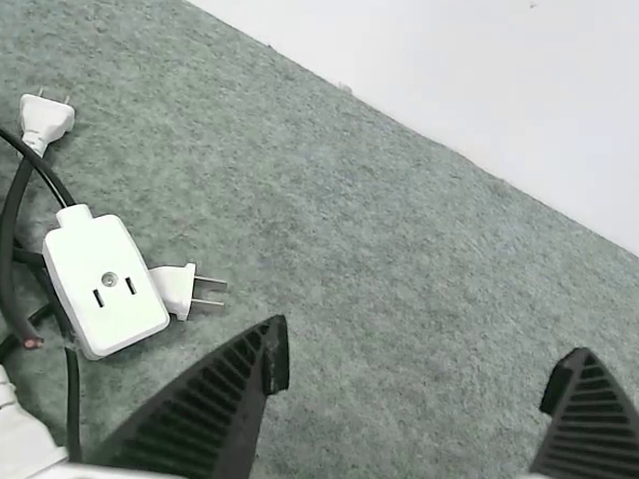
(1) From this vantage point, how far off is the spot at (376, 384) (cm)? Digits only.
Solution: 24
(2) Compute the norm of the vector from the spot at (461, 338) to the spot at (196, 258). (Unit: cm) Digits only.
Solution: 16
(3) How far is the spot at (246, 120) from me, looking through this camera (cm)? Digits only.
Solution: 34
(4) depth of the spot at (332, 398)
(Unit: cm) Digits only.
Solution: 22
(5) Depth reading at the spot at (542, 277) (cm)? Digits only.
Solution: 37
